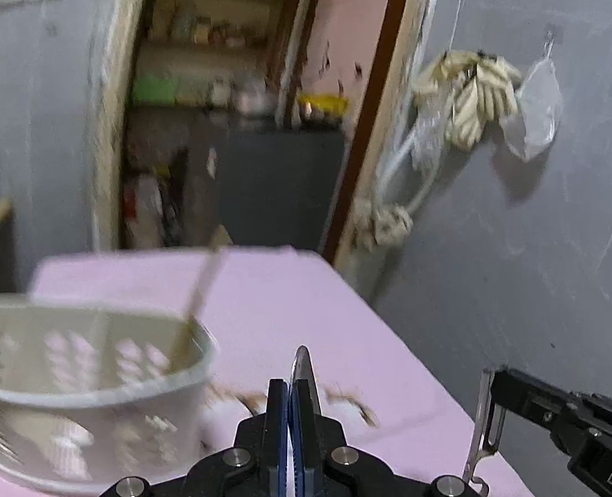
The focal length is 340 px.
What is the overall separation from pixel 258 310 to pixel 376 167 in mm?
672

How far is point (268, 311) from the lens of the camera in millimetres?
424

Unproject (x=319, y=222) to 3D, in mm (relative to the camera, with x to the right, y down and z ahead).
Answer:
(56, -111, 1438)

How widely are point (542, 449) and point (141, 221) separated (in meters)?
1.816

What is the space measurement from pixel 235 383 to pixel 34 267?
68.1 centimetres

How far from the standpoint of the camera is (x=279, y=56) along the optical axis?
1768 millimetres

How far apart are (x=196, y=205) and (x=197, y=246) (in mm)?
181

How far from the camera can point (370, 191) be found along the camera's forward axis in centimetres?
97.7

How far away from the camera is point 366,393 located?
33.7 cm

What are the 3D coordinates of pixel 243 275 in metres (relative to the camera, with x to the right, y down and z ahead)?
(-0.089, 0.039, 0.482)

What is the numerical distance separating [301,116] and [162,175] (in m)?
0.861

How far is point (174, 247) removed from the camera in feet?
5.794

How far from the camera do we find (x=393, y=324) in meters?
1.062

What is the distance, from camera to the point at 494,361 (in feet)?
2.348

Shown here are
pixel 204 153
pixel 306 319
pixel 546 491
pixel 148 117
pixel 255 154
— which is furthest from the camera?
pixel 148 117

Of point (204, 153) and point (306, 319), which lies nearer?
point (306, 319)

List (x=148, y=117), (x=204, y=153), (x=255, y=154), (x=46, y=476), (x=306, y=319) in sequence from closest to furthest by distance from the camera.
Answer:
(x=46, y=476) → (x=306, y=319) → (x=255, y=154) → (x=204, y=153) → (x=148, y=117)

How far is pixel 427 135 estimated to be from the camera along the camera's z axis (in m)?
0.785

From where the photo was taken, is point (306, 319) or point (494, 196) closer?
point (306, 319)

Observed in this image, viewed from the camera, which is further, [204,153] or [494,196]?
[204,153]

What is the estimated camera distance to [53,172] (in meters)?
0.582

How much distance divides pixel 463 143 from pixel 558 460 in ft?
2.595

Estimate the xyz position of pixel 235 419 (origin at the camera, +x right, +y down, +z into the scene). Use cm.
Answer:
(-6.0, 14.5, 26.1)
